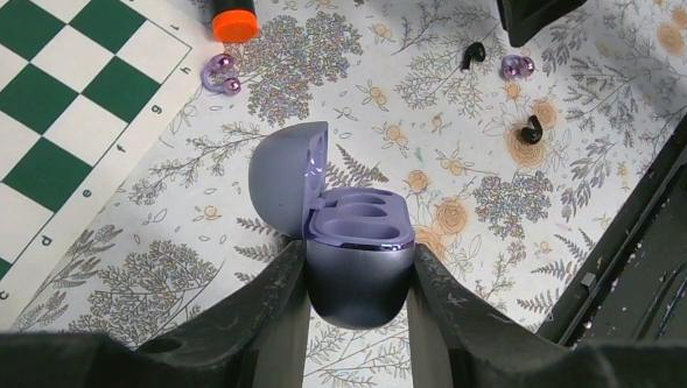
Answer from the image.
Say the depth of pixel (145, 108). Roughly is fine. 0.35 m.
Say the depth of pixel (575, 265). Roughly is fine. 0.43 m.
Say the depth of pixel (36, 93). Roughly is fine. 0.33 m.
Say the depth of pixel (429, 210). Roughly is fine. 0.40 m.
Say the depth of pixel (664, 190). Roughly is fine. 0.48 m.
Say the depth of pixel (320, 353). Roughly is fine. 0.35 m.
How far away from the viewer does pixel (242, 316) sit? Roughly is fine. 0.09 m.
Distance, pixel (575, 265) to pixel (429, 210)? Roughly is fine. 0.14 m.
